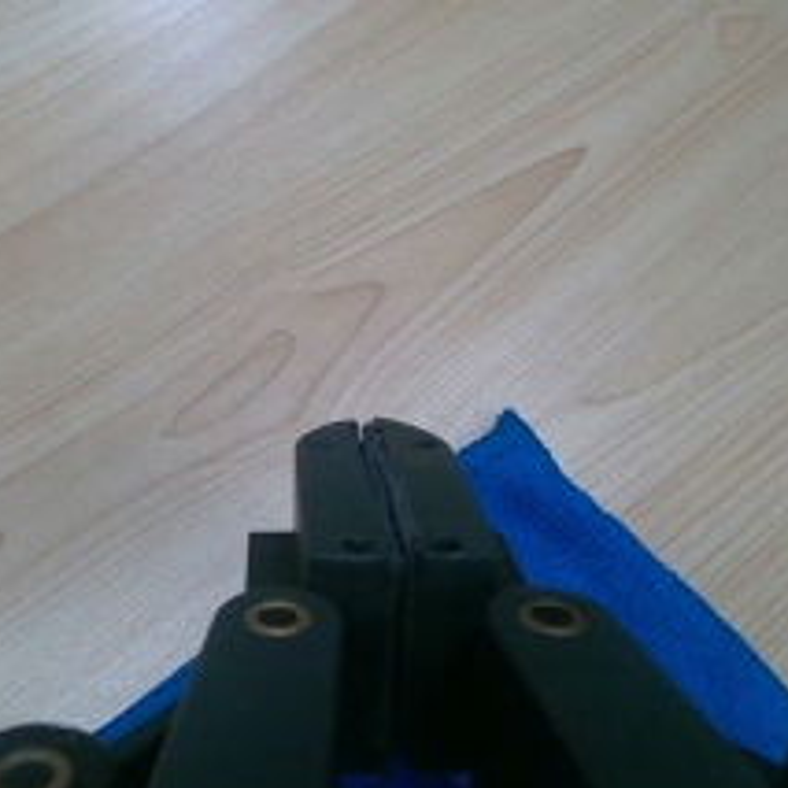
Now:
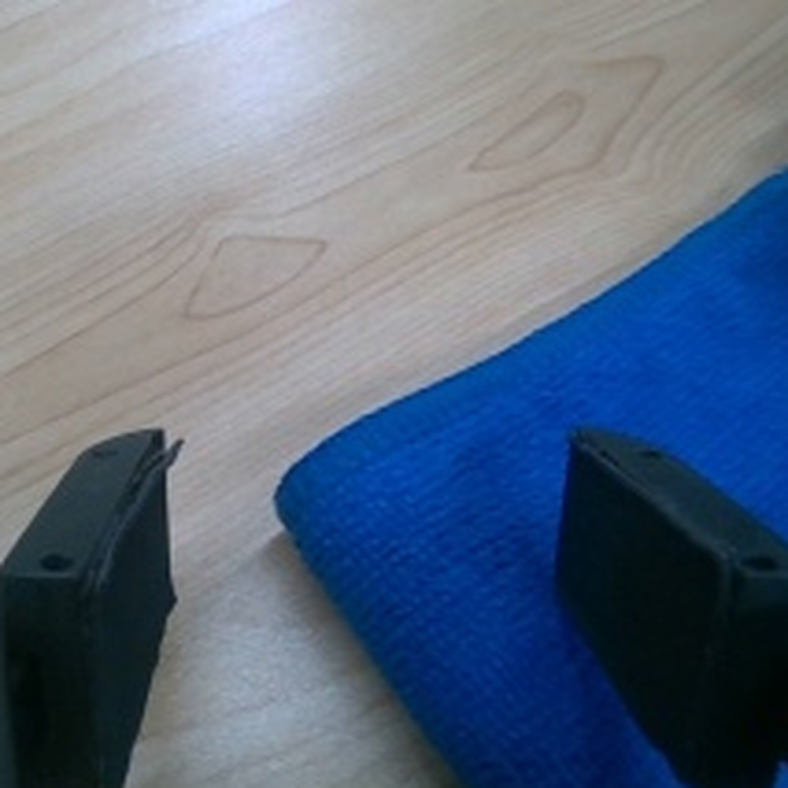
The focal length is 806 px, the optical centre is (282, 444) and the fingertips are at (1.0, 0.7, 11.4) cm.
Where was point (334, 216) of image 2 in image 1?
[17, 501]
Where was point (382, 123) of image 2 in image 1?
[83, 382]
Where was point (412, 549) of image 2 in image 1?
out of view
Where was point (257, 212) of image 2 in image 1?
out of view
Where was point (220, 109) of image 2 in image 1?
out of view
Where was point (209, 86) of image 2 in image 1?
out of view
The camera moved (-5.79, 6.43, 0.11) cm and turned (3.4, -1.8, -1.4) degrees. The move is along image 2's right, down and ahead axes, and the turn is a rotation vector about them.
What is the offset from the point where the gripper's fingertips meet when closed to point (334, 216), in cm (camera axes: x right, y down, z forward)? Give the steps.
In image 1: (17, 501)
Lens distortion: small
With the camera's turn undone = (17, 501) rotated by (-3.4, 1.8, 1.4) degrees = (41, 542)
Disparity in y = 542 - 216 = 326 px
Pixels from centre = 542 - 444 = 98 px
Depth = (focal length × move down - pixels from centre × move ahead) / disparity = (806 × 6.43 - 98 × 0.11) / 326 = (5182.58 - 10.78) / 326 = 5171.8 / 326 = 15.9 cm
Right of the camera = (x - centre x) × depth / focal length = (334 - 282) × 15.9 / 806 = 1.0 cm
Down from the camera = (y - centre y) × depth / focal length = (216 - 444) × 15.9 / 806 = -4.5 cm
Offset = (right, down, depth) - fingertips = (1.0, -4.5, 15.9) - (1.0, 0.7, 11.4) = (0.0, -5.2, 4.5) cm
Would the fingertips close on that exact spot? no
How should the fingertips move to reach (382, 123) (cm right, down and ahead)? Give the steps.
In image 1: (83, 382)
Lens distortion: small
With the camera's turn undone = (83, 382) rotated by (-3.4, 1.8, 1.4) degrees = (111, 426)
Disparity in y = 426 - 123 = 303 px
Pixels from centre = 426 - 444 = -18 px
Depth = (focal length × move down - pixels from centre × move ahead) / disparity = (806 × 6.43 - (-18) × 0.11) / 303 = (5182.58 - (-1.98)) / 303 = 5184.56 / 303 = 17.1 cm
Right of the camera = (x - centre x) × depth / focal length = (382 - 282) × 17.1 / 806 = 2.1 cm
Down from the camera = (y - centre y) × depth / focal length = (123 - 444) × 17.1 / 806 = -6.8 cm
Offset = (right, down, depth) - fingertips = (2.1, -6.8, 17.1) - (1.0, 0.7, 11.4) = (1.1, -7.5, 5.7) cm
Would the fingertips close on that exact spot? no
